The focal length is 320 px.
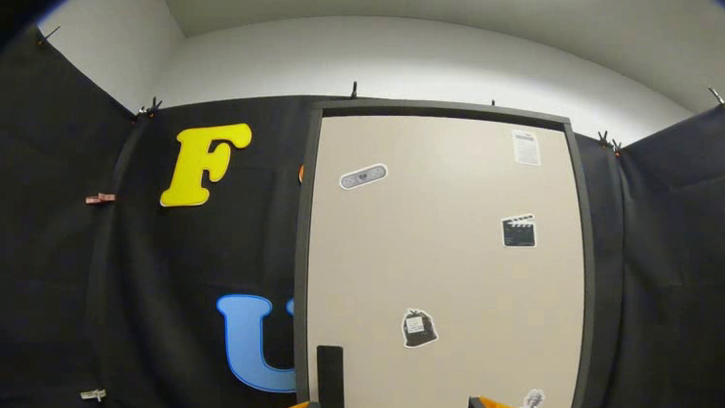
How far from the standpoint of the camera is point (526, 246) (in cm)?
33.9

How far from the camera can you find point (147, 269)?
2.411 feet

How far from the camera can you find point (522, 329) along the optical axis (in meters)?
0.305

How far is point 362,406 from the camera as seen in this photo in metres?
0.296

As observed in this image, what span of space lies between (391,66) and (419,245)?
969mm

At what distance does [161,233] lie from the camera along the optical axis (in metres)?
0.781

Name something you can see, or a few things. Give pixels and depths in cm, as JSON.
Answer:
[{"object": "dark vertical handle", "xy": [329, 391], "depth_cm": 30.4}, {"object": "tall shoe cabinet", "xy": [446, 314], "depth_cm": 32.4}]

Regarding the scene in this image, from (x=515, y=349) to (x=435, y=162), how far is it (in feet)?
0.910

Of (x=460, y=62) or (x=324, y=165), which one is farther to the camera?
(x=460, y=62)

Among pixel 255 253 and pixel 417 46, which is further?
pixel 417 46

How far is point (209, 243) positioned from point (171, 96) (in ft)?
2.444

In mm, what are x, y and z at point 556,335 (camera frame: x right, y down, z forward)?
(231, 169, 296)

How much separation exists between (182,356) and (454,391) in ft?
2.350

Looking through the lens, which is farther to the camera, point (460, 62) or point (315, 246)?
point (460, 62)

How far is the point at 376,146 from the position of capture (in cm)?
40.5

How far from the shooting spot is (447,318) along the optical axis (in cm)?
32.2

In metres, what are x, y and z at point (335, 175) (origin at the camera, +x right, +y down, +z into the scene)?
(-0.033, -0.041, 0.396)

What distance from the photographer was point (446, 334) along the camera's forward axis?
0.316 meters
